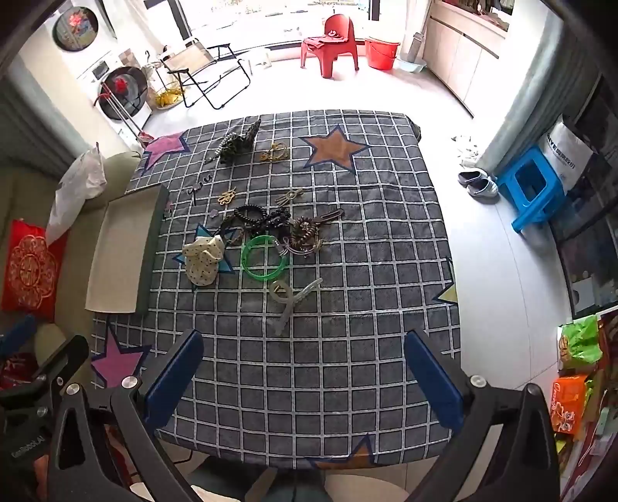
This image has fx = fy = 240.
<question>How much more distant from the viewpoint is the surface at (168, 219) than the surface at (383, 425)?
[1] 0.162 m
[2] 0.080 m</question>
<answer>[1] 0.162 m</answer>
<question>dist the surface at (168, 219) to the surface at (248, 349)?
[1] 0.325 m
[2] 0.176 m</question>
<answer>[1] 0.325 m</answer>
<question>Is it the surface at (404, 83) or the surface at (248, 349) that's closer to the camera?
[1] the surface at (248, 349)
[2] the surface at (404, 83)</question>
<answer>[1] the surface at (248, 349)</answer>
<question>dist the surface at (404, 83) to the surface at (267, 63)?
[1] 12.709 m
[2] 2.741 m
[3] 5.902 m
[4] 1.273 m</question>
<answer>[4] 1.273 m</answer>
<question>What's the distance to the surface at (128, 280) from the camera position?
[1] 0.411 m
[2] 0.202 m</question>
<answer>[1] 0.411 m</answer>
